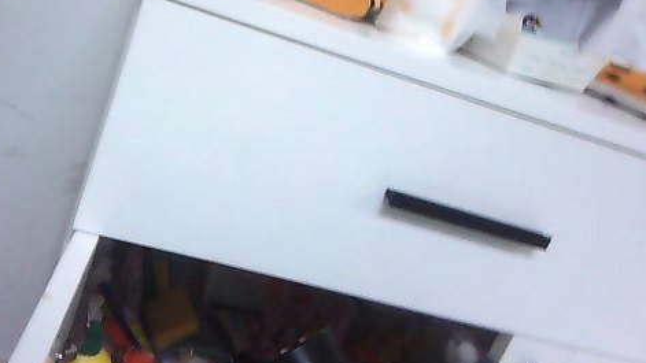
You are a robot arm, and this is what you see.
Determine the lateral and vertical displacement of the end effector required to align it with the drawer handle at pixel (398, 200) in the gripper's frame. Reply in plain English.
You'd move 4.4 in to the right and 9.1 in down.

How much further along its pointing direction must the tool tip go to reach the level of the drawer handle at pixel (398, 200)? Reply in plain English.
About 12.5 in along the axis.

